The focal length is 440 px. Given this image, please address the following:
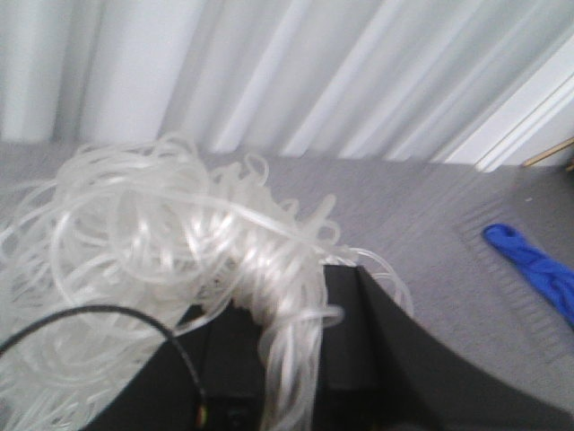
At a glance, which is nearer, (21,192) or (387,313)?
(387,313)

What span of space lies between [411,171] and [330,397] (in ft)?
2.893

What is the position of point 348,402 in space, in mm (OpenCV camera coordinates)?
(11, 36, 77)

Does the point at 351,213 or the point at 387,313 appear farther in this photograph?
the point at 351,213

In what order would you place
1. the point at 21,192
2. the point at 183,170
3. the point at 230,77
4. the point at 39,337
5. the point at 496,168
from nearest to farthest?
the point at 183,170 < the point at 39,337 < the point at 21,192 < the point at 230,77 < the point at 496,168

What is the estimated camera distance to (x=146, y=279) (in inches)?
4.72

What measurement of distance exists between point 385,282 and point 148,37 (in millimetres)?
460

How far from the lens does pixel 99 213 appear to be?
7.11 inches

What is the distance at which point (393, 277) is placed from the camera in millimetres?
677

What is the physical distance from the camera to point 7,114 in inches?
19.70

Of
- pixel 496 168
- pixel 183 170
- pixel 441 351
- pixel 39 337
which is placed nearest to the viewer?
pixel 441 351

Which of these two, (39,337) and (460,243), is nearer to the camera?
(39,337)

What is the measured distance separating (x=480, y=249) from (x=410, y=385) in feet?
2.831

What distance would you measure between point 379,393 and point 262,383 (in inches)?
0.82

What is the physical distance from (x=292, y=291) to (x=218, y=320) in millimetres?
16

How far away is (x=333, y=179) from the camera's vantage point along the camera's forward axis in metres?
0.773

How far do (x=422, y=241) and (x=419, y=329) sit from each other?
72.9 cm

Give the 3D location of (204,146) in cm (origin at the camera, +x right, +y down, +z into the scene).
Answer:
(-12.6, -7.4, 66.9)

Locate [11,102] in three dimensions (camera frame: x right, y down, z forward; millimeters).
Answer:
(-304, -102, 488)

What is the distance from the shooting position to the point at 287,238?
10.2 centimetres

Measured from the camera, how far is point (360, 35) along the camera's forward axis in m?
0.605

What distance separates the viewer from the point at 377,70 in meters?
0.689

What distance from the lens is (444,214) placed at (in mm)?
870
